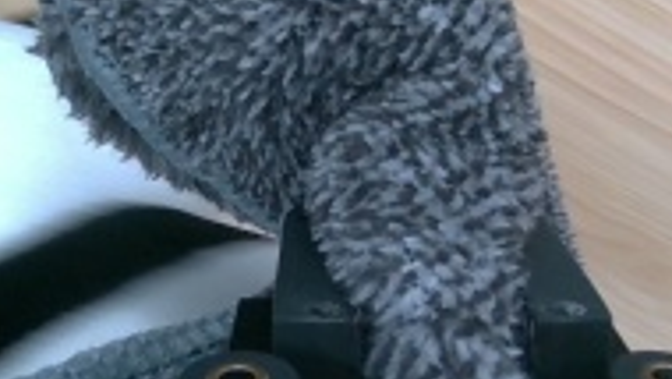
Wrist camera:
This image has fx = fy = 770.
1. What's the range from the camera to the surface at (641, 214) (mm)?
273 mm
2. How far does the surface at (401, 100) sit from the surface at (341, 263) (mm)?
20 mm
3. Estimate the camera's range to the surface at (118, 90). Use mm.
95 mm
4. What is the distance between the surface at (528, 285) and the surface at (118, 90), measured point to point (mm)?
54 mm
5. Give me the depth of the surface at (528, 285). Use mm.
79 mm
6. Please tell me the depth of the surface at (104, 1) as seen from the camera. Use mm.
94 mm
